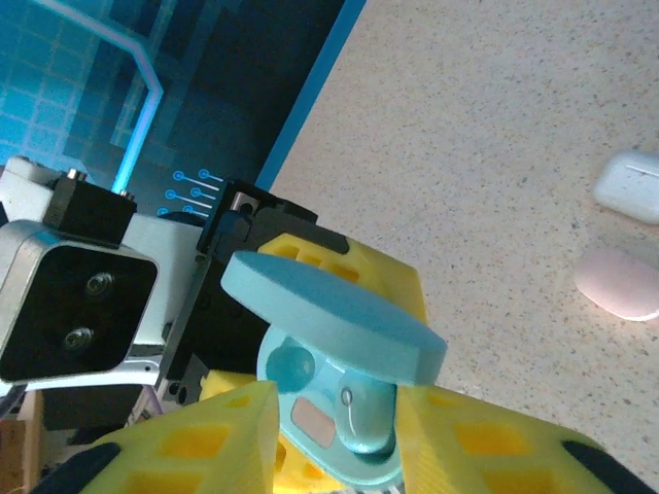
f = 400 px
If you read the photo like a line of Hebrew text, does the pink case @ [618, 283] come after or before the middle?
before

In a 1x2 grid whose cells are indexed by increasing x, which cell contains the pink case @ [618, 283], column 1 or column 0?
column 1

If this photo were flipped horizontally, which side would the white case @ [630, 185] be on, left or right?
left

